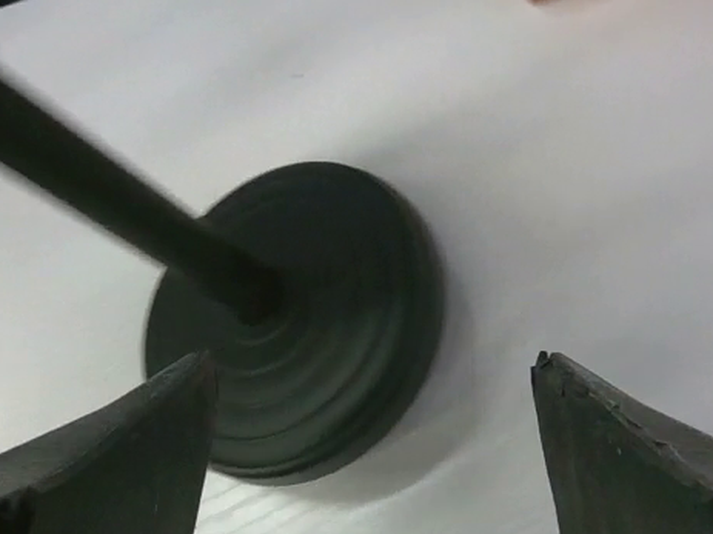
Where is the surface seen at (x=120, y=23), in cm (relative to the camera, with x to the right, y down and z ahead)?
(-12.1, -12.5, 35.1)

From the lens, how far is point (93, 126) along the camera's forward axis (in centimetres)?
32.5

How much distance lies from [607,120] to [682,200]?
4.3 cm

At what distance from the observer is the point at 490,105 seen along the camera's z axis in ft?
0.882

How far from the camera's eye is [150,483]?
0.104 metres

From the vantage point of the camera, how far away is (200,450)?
13.4 centimetres

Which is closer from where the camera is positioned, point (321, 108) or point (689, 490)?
point (689, 490)

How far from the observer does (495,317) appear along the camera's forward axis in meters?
0.232

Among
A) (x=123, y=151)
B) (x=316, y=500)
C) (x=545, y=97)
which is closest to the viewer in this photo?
(x=316, y=500)

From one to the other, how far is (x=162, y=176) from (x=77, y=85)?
83 millimetres

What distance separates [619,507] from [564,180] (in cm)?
17.2

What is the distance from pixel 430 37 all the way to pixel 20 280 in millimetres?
209

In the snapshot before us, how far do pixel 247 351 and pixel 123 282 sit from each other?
87 mm

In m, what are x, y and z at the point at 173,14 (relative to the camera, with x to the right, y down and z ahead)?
(-0.092, -0.127, 0.343)

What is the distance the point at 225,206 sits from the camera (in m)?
0.250

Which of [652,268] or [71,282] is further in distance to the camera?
[71,282]

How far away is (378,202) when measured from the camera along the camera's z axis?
0.233m

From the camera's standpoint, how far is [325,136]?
0.285m

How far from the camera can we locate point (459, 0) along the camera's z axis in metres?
0.295

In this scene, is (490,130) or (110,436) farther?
(490,130)

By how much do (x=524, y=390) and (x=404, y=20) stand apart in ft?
0.573

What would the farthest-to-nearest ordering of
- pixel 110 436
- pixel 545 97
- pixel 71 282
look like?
pixel 71 282 → pixel 545 97 → pixel 110 436

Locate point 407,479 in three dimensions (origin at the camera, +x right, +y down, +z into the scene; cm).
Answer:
(1.7, 7.0, 21.7)
